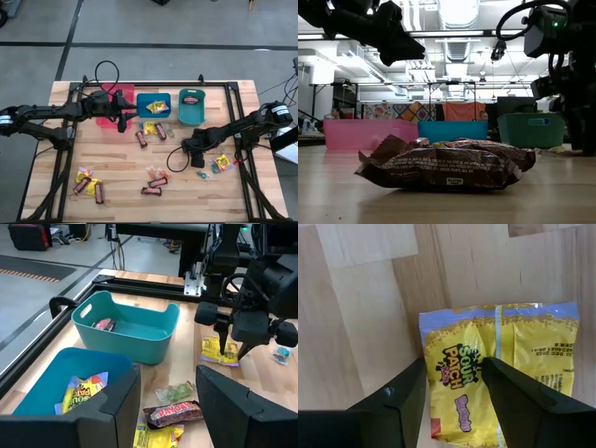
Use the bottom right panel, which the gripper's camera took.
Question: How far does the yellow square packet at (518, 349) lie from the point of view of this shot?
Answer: 0.10 metres

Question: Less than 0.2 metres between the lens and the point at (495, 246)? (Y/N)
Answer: Y

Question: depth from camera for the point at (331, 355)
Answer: 0.10 metres

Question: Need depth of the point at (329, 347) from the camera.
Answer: 0.10 metres

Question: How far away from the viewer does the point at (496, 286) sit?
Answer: 0.10 metres

